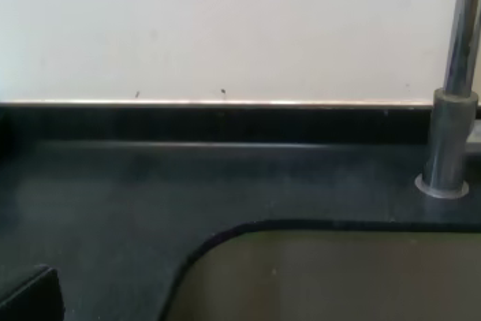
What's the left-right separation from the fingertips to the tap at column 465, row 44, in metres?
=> Close to 0.143 metres right.
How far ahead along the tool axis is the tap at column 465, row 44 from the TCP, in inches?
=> Still 11.1 inches.
